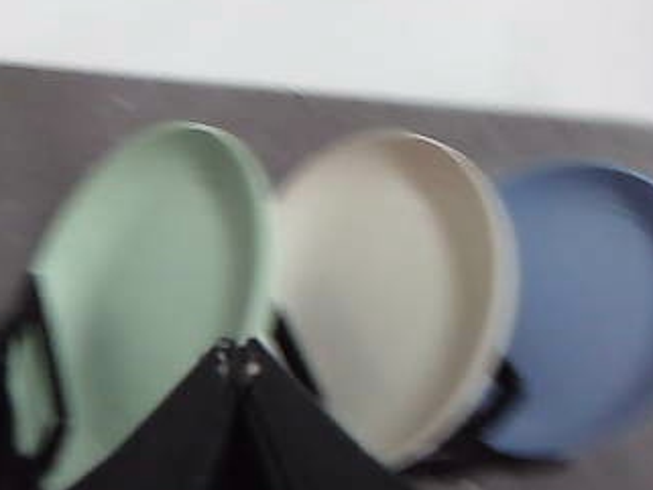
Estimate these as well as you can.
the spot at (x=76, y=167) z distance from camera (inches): 27
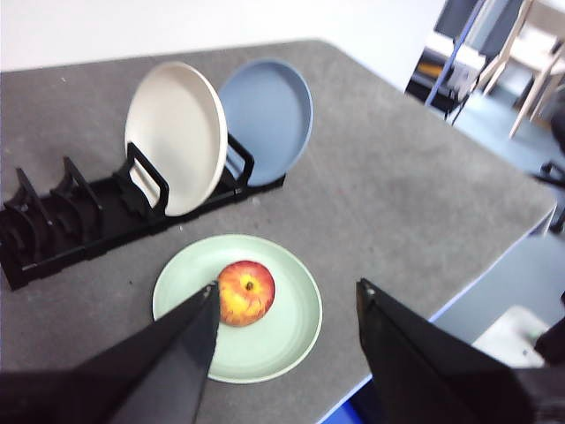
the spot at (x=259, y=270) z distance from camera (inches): 18
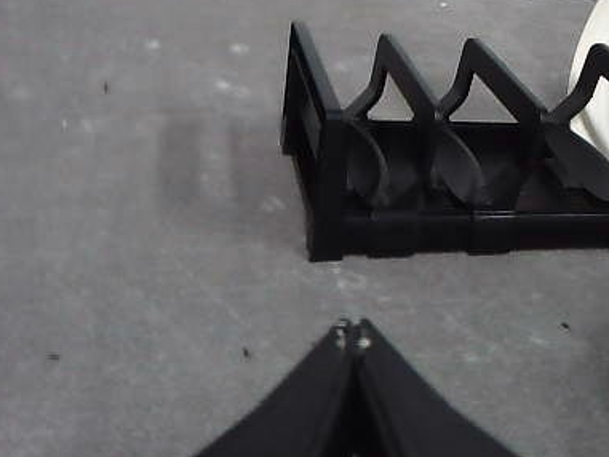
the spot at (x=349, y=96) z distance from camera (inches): 20
